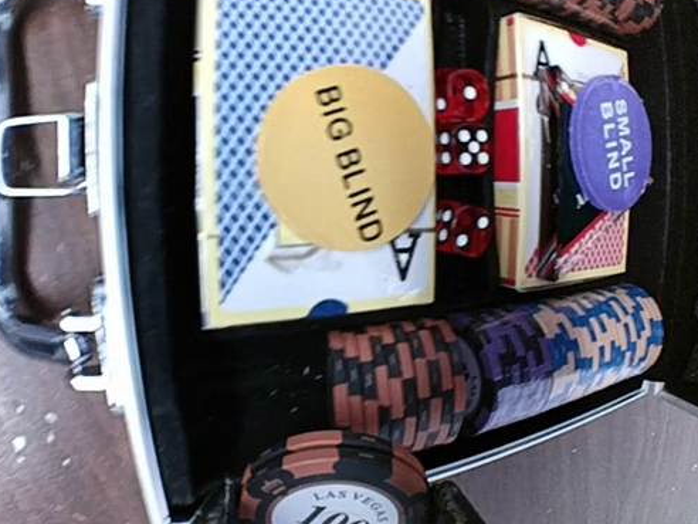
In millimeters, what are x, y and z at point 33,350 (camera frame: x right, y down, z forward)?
(-78, 22, 100)

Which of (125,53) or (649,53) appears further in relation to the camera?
(649,53)

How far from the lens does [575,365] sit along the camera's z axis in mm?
141

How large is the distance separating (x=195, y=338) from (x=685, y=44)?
0.212m

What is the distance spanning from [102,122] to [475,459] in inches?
5.67

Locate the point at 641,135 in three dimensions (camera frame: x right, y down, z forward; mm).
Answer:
(106, -44, 147)

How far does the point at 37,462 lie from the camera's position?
12.1 cm

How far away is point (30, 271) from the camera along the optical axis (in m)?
0.114

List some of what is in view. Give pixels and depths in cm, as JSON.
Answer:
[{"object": "purple disc", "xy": [607, 145], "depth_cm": 14.0}, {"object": "yellow disc", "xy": [345, 165], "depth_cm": 11.5}]

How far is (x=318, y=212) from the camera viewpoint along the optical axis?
11.5cm

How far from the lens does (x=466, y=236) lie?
144 millimetres

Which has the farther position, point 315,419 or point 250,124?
point 315,419

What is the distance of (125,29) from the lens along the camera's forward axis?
87mm

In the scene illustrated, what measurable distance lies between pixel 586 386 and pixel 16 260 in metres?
0.182

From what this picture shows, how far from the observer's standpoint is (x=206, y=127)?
104 millimetres

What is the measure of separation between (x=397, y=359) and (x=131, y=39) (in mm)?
99

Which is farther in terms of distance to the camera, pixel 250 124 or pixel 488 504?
pixel 488 504

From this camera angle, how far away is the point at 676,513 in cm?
31.9
